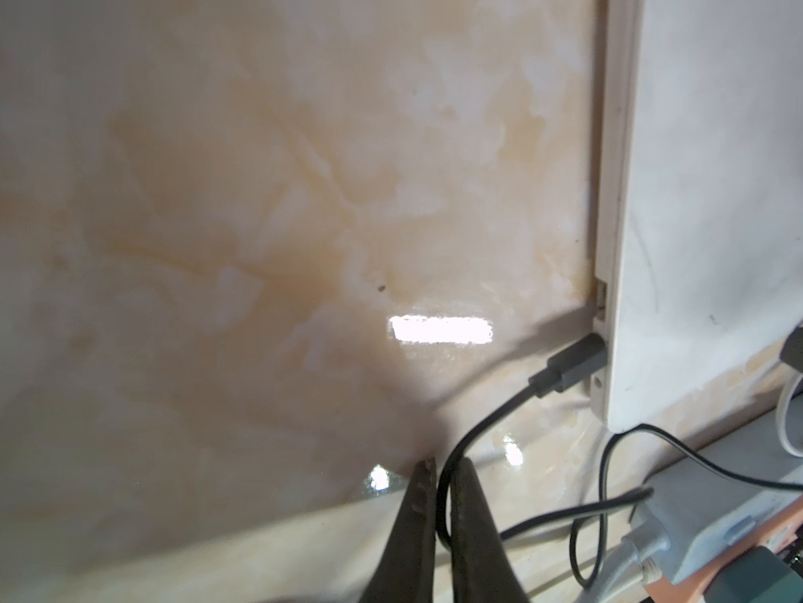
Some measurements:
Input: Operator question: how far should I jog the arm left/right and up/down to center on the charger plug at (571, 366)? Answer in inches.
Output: right: 1.3 inches, then up: 1.3 inches
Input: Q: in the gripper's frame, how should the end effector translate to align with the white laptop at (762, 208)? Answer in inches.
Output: right: 3.3 inches, then up: 2.6 inches
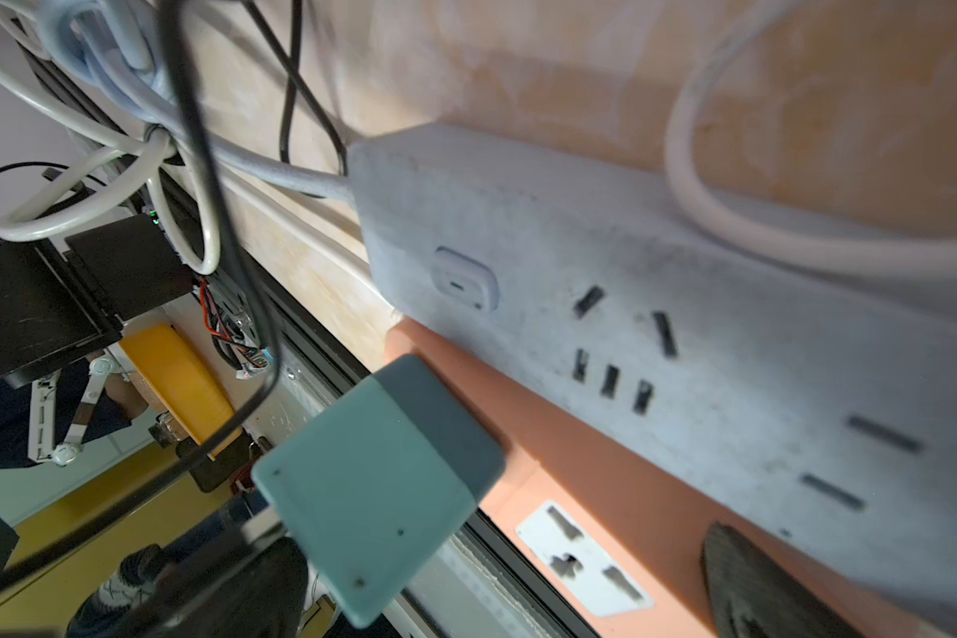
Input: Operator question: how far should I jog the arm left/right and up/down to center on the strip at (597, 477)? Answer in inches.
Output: right: 0.8 inches, then up: 0.7 inches
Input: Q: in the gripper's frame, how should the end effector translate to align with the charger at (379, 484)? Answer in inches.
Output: left: 1.2 inches, then up: 0.7 inches
